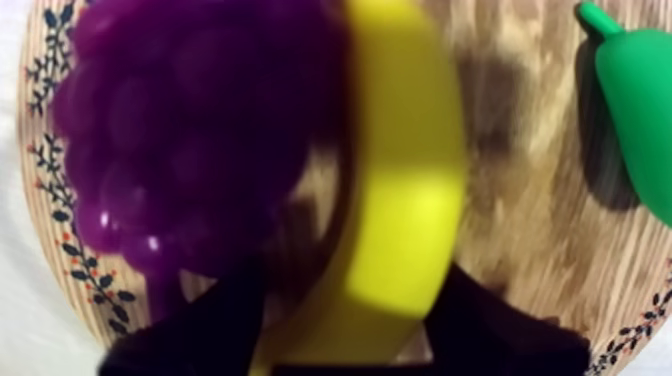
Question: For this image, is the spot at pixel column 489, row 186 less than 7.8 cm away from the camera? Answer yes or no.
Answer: No

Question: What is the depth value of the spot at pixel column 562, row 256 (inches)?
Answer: 5.8 in from the camera.

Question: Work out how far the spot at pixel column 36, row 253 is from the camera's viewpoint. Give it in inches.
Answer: That's 5.5 in.

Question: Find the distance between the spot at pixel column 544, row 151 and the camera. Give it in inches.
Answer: Roughly 5.2 in from the viewpoint.

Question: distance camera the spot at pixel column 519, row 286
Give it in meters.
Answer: Roughly 0.150 m.

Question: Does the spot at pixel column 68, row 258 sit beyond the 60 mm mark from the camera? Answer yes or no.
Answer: Yes

